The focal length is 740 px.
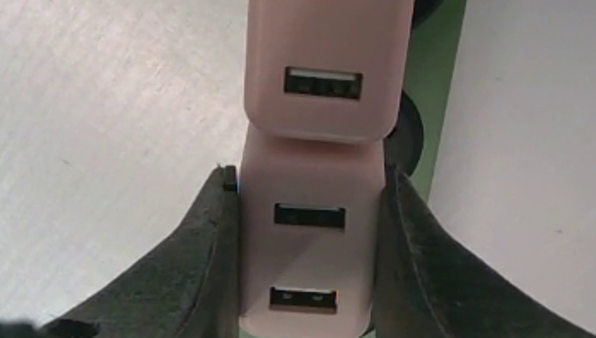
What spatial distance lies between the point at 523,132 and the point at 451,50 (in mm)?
55

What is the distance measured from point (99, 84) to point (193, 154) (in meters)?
0.033

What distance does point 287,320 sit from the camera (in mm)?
137

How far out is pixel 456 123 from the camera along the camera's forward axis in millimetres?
206

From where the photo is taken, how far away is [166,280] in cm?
9.2

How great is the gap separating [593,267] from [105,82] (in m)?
0.159

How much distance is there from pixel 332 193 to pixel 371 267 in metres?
0.016

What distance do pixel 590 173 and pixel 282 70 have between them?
0.441 feet

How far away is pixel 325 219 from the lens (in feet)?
0.422

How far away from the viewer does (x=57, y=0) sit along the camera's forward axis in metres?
0.188

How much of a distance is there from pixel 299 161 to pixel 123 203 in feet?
0.362

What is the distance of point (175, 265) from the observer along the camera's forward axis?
97mm

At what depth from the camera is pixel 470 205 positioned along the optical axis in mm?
220

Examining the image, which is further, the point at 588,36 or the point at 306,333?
the point at 588,36

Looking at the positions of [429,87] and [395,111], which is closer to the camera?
[395,111]

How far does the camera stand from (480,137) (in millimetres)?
209

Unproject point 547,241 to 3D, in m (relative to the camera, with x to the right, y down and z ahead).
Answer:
(0.077, 0.022, 0.227)

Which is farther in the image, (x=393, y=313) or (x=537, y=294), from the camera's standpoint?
(x=537, y=294)

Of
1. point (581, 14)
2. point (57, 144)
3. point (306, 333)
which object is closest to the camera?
point (306, 333)

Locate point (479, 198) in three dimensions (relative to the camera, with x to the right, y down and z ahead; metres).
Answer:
(0.054, 0.009, 0.219)

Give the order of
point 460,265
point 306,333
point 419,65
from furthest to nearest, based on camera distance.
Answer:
1. point 419,65
2. point 306,333
3. point 460,265

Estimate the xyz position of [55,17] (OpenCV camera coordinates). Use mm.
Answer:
(-63, -39, 190)

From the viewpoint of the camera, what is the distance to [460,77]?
0.199 m
